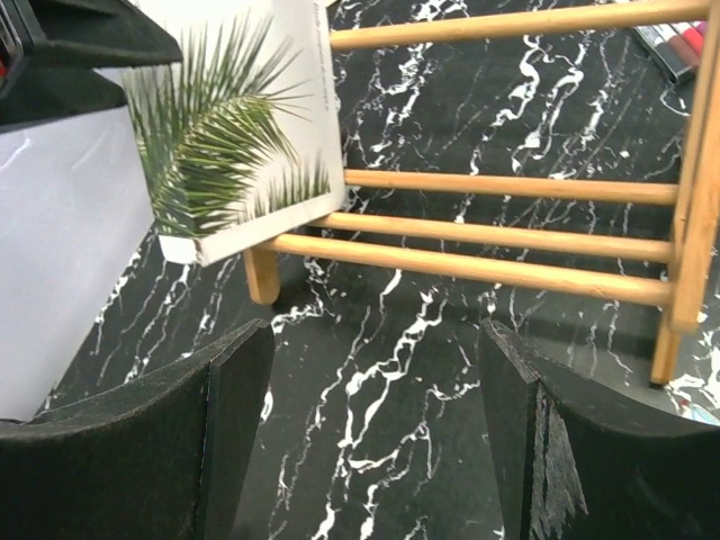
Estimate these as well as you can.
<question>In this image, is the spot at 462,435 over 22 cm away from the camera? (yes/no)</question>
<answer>Yes.</answer>
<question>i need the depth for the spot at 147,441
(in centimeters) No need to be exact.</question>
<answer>8 cm.</answer>
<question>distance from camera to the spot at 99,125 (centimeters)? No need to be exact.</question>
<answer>59 cm.</answer>
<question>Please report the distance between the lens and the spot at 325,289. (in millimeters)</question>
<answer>469 mm.</answer>
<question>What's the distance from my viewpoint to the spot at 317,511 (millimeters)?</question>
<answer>386 mm.</answer>
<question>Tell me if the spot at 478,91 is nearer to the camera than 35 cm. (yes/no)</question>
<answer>No.</answer>
